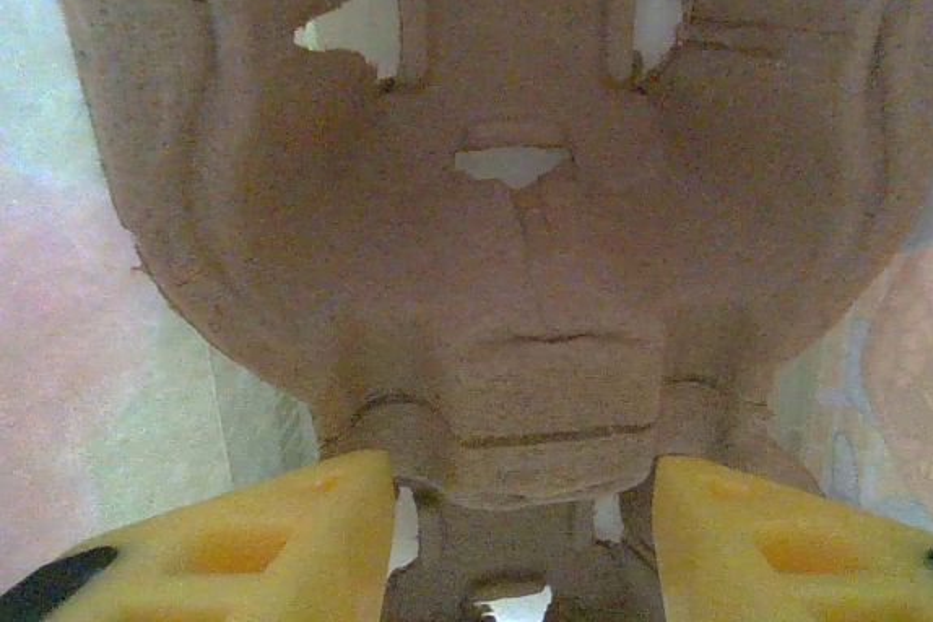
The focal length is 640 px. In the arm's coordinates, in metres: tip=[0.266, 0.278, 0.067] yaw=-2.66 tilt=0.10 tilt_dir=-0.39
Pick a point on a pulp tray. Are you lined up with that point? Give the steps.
Pulp tray: at (520, 216)
Where the gripper would land: (524, 475)
Offset right in the image ≈ -0.002 m
Offset up in the image ≈ 0.030 m
Image right, in the arm's axes = (cos(yaw), sin(yaw)) = (cos(-2.66), sin(-2.66)) = (-0.886, -0.463)
Image up, in the arm's axes = (-sin(yaw), cos(yaw)) = (0.463, -0.886)
Move = offset right * image right + offset up * image up = -0.002 * (-0.886, -0.463) + 0.030 * (0.463, -0.886) = (0.016, -0.026) m
Target = tip + move = (0.266, 0.278) + (0.016, -0.026) = (0.282, 0.252) m
Distance to move = sqrt(0.016^2 + (-0.026)^2) = 0.031 m
Lined up (within 0.02 m)? 0.031 >= 0.02, so no
